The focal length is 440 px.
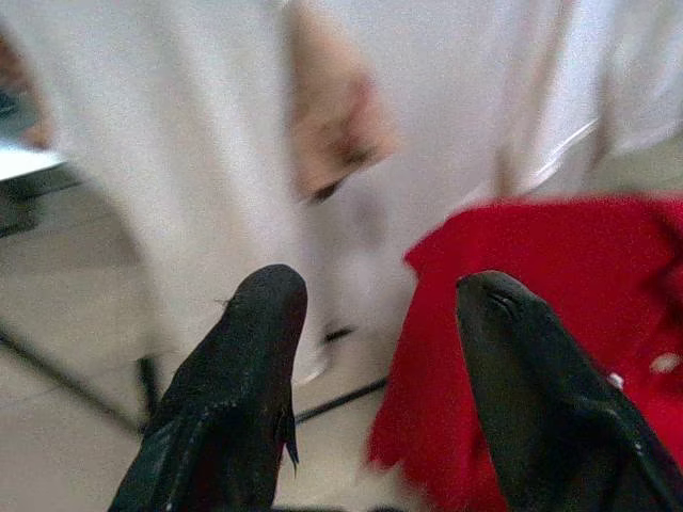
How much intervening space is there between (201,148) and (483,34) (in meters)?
0.26

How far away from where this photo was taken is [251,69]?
28.0cm

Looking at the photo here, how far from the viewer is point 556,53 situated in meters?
0.35

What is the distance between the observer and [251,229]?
400 mm

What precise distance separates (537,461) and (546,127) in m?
0.38

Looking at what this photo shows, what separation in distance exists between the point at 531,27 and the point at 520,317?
36.3cm

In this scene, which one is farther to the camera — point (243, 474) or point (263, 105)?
point (263, 105)

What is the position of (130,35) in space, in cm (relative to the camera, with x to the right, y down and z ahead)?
(-14.5, -14.9, 29.4)

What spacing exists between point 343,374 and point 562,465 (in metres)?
0.85

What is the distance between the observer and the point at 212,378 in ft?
0.21

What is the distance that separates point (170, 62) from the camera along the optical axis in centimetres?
29.7

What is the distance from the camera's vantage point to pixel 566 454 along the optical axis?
0.201 feet

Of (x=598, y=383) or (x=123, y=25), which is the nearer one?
(x=598, y=383)

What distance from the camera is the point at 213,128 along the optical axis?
0.33 meters

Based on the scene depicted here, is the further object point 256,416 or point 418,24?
point 418,24

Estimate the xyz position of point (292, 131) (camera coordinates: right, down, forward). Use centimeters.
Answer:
(-3.8, -9.2, 32.2)

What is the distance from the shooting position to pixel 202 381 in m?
0.06

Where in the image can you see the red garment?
(585, 281)
